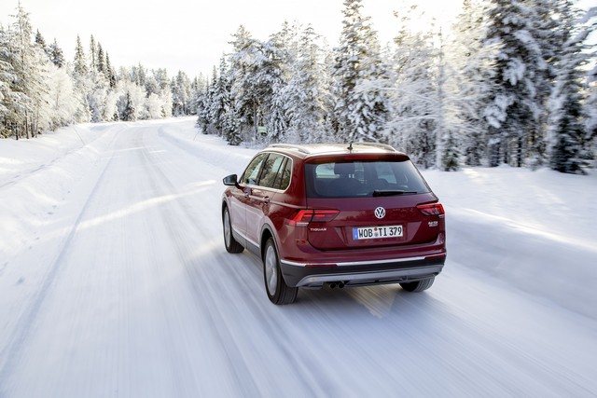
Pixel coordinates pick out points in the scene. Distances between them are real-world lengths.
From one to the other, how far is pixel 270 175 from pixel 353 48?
30.1 m

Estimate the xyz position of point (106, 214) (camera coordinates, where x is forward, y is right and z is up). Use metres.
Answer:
(10.68, -4.44, -0.37)

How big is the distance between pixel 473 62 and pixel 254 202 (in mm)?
16750

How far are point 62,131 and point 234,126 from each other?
24.5m

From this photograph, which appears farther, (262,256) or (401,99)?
(401,99)

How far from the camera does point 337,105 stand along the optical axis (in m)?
34.1

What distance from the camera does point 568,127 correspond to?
14.7m

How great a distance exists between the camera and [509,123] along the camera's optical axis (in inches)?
1093

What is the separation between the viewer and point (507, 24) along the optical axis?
26141 millimetres

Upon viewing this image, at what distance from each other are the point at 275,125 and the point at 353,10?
15230 mm

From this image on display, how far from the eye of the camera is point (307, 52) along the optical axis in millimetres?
41500

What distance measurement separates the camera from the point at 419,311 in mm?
4707

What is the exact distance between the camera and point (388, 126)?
69.1ft

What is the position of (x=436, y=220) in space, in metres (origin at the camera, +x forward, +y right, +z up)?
(4.70, 1.40, -0.22)

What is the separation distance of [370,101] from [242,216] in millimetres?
26267

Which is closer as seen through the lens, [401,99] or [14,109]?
[401,99]

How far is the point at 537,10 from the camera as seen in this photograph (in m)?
27.3

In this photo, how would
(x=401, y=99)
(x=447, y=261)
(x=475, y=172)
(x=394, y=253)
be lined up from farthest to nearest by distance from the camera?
(x=401, y=99), (x=475, y=172), (x=447, y=261), (x=394, y=253)

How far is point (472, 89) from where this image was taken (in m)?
19.3

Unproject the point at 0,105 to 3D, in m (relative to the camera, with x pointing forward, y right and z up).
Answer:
(36.91, -23.84, 7.46)

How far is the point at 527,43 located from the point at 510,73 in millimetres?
1831

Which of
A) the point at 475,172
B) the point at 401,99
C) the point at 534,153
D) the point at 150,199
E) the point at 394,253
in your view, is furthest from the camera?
the point at 534,153

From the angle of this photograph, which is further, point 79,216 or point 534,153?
point 534,153
